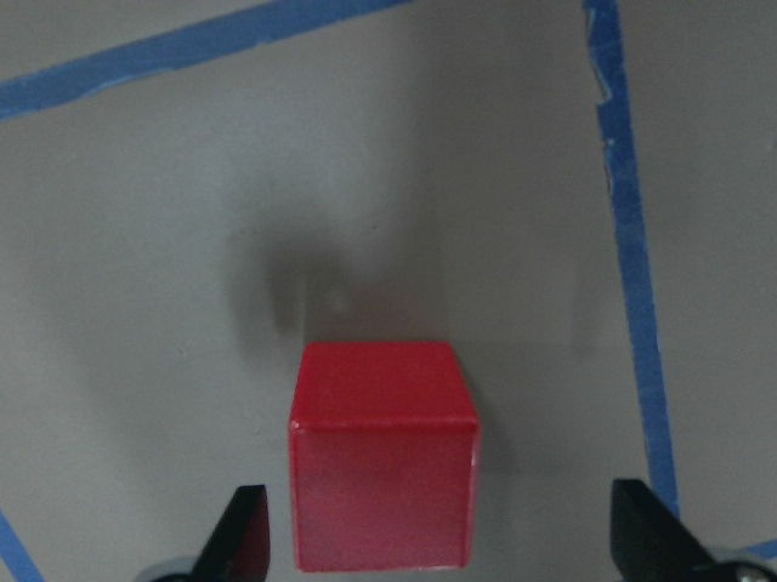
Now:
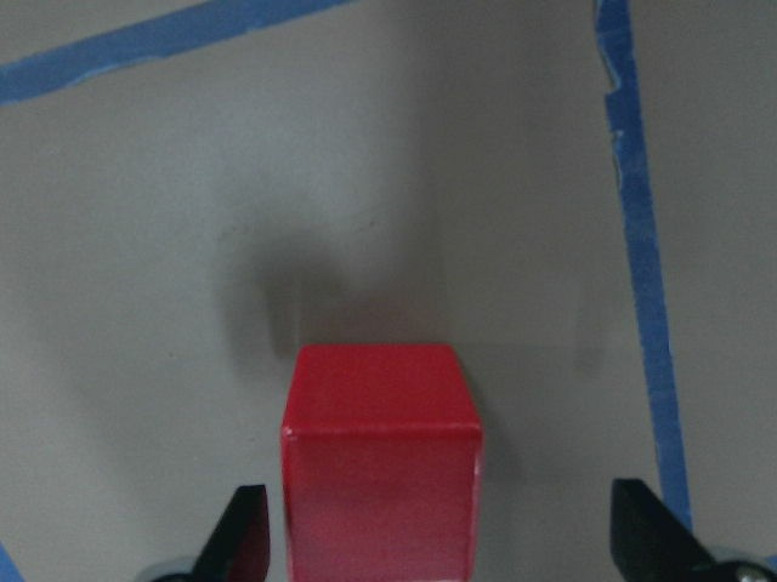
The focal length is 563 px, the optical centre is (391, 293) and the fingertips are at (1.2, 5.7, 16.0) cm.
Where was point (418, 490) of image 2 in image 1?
[418, 480]
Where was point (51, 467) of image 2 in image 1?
[64, 460]
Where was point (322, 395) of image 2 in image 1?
[327, 391]
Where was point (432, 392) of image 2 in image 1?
[432, 388]
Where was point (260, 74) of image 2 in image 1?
[268, 85]
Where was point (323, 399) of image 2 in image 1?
[328, 394]
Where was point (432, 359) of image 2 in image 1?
[431, 356]
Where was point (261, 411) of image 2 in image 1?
[268, 406]
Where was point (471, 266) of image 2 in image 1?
[469, 267]
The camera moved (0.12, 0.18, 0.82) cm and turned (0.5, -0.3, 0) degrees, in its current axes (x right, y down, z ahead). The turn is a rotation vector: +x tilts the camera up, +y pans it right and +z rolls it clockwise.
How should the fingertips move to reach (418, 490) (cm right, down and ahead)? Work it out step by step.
In image 1: (418, 480)
Lens distortion: small
Corrected for the turn = (418, 480) rotated by (-0.5, 0.3, 0) degrees = (421, 486)
Disparity in y = 486 - 490 = -4 px, too small to triangulate
Depth by eye ≈ 13.7 cm
Right of the camera = (x - centre x) · depth / focal length = (418 - 391) · 13.7 / 563 = 0.7 cm
Down from the camera = (y - centre y) · depth / focal length = (490 - 293) · 13.7 / 563 = 4.8 cm
From the fingertips = (right, down, depth) - fingertips = (0.7, 4.8, 13.7) - (1.2, 5.7, 16.0) = (-0.5, -0.9, -2.3) cm
Between the fingers? maybe
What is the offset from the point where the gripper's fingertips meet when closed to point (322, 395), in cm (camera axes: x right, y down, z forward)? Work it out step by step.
In image 1: (327, 391)
Lens distortion: small
Corrected for the turn = (327, 391) rotated by (-0.5, 0.3, 0) degrees = (330, 396)
Disparity in x = 330 - 322 = 8 px, too small to triangulate
Depth by eye ≈ 14.8 cm
Right of the camera = (x - centre x) · depth / focal length = (322 - 391) · 14.8 / 563 = -1.8 cm
Down from the camera = (y - centre y) · depth / focal length = (395 - 293) · 14.8 / 563 = 2.7 cm
From the fingertips = (right, down, depth) - fingertips = (-1.8, 2.7, 14.8) - (1.2, 5.7, 16.0) = (-3.0, -3.0, -1.2) cm
Between the fingers? no
